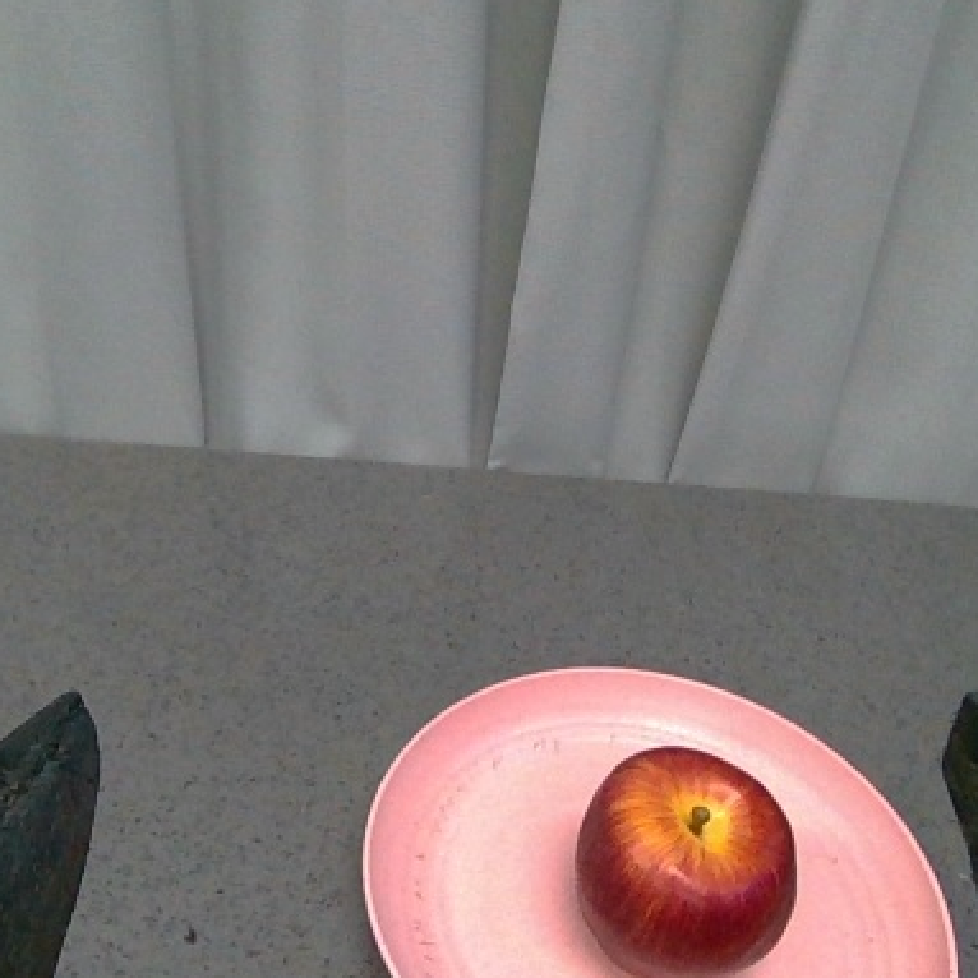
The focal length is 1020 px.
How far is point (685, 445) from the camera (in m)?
0.684
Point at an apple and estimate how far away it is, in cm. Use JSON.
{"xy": [688, 864], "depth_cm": 34.3}
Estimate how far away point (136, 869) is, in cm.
41.7
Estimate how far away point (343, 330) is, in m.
0.669
